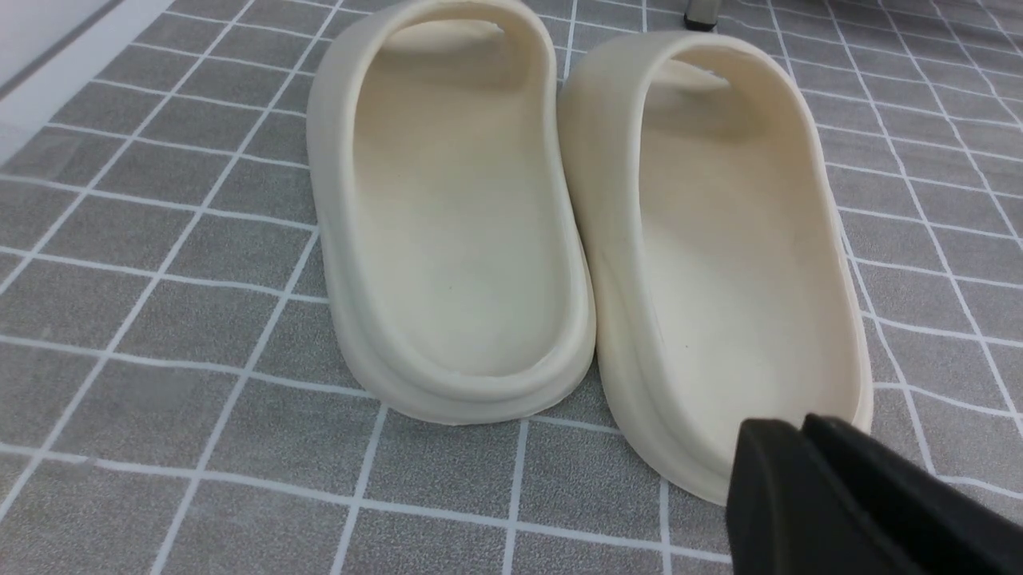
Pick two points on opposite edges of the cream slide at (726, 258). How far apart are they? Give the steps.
True size ≈ 9.4 cm
Endpoints: (594, 287), (840, 235)
Size in the image = sqrt((840 - 594)^2 + (287 - 235)^2) = 251 px
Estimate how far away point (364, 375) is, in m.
0.232
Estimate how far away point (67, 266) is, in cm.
26.8
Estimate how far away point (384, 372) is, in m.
0.226
